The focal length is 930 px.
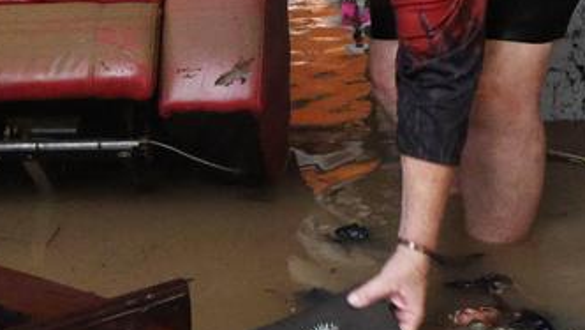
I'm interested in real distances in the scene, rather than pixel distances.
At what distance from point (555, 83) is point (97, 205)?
1255 millimetres

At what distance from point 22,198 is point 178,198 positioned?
1.19 feet

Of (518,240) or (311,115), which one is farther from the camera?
(311,115)

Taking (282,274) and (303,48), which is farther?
(303,48)

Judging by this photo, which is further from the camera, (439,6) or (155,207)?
(155,207)

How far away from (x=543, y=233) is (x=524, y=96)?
32 centimetres

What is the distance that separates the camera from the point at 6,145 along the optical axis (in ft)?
6.55

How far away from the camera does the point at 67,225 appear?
2055 mm

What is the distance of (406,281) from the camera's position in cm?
135

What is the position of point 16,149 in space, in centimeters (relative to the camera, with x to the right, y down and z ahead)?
(-56, -3, 199)

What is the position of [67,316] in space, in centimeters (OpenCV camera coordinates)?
(-19, 13, 83)

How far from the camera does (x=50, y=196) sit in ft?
7.23

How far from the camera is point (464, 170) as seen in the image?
1895 millimetres

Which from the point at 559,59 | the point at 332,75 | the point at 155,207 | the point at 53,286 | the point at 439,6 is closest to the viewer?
the point at 53,286

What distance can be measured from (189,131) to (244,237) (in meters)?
0.24

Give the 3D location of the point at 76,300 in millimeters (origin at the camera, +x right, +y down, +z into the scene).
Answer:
(-213, 135, 945)

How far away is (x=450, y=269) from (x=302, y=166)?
24.4 inches

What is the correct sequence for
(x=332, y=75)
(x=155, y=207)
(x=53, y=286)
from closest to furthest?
(x=53, y=286) → (x=155, y=207) → (x=332, y=75)

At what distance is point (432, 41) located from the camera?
4.37 feet

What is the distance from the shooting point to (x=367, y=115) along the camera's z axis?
8.52 feet

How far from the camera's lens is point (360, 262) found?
1.80 metres

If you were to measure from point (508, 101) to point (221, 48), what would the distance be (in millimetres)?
579

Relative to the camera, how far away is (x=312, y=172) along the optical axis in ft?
7.38
